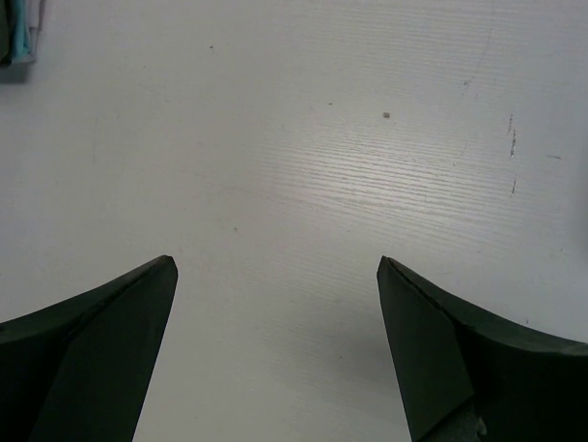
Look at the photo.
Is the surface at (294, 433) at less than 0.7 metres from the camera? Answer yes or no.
Yes.
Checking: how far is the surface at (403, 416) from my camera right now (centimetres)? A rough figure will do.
Its depth is about 34 centimetres.
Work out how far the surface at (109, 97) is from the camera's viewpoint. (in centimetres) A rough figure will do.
Close to 45 centimetres.
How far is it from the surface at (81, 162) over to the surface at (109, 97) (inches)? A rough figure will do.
My estimate is 3 inches.
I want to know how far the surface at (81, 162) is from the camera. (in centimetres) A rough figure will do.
I'd say 46 centimetres.
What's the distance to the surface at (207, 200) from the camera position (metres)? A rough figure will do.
Roughly 0.41 metres.
